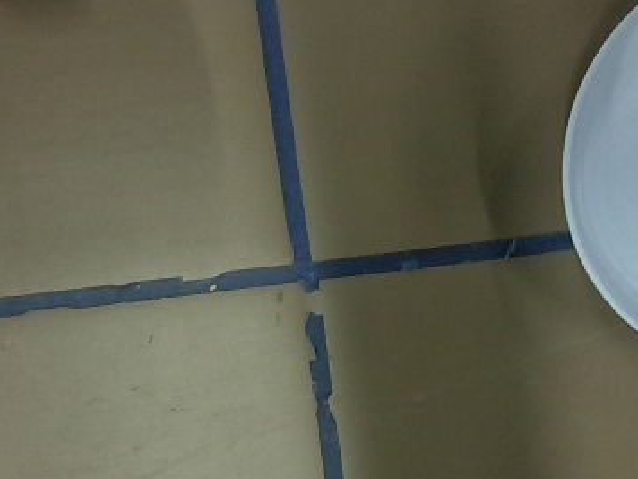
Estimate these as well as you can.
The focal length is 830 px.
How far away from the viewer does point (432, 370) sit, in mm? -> roughly 429 millimetres
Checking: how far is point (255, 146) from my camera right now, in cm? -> roughly 41.7 centimetres
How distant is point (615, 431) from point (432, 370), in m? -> roughly 0.103 metres
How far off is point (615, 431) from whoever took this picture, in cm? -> roughly 43.1 centimetres
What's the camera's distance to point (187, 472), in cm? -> roughly 43.7 centimetres
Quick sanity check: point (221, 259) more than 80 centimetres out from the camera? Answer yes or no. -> no
